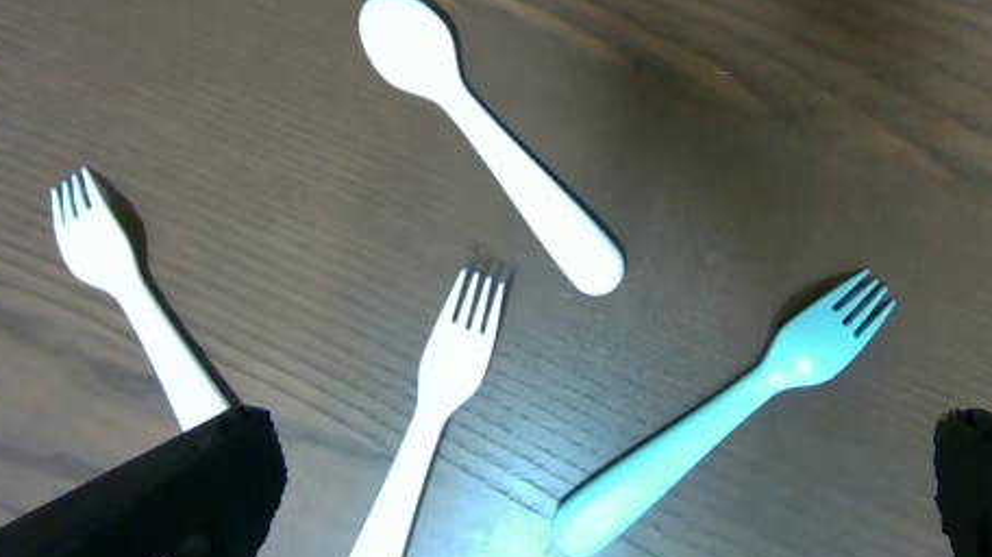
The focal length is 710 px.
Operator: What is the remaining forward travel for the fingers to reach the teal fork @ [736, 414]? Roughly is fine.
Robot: 5 inches in the pointing direction.
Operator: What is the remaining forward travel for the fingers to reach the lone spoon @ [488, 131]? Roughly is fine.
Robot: 8 inches in the pointing direction.
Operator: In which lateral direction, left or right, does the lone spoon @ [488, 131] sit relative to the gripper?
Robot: Left for the lone spoon @ [488, 131].
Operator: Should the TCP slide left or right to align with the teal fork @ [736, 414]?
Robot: Right, that's it.
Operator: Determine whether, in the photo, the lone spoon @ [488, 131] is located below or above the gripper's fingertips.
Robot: In the photo, the lone spoon @ [488, 131] is above the gripper's fingertips.
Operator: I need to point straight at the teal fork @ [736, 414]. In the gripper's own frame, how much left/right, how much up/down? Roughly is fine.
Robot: Move 2 inches right and 5 inches down.
